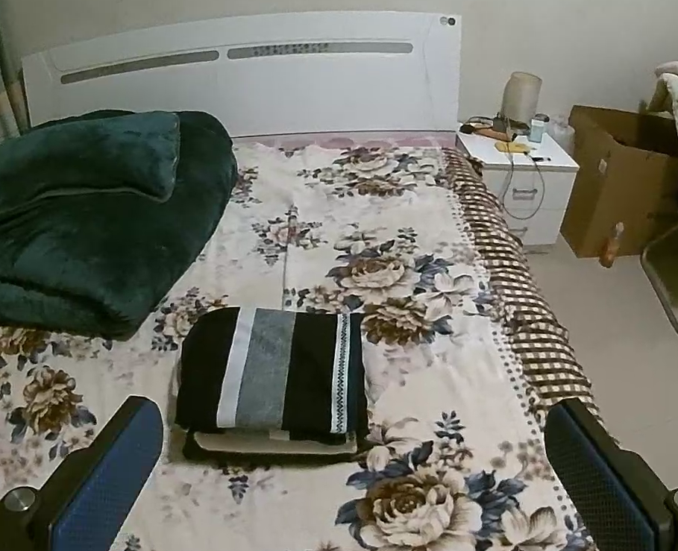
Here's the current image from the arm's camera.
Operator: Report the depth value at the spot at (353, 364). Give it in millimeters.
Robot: Around 702 mm.
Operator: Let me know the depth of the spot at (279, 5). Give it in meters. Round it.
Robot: Approximately 1.46 m.
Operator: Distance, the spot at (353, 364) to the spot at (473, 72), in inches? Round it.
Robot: Roughly 57 in.
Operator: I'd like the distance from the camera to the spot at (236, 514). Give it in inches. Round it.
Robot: Depth: 25 in.
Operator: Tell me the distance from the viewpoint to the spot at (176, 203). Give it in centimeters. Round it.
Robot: I'd say 113 cm.
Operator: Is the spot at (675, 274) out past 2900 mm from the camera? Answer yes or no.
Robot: No.
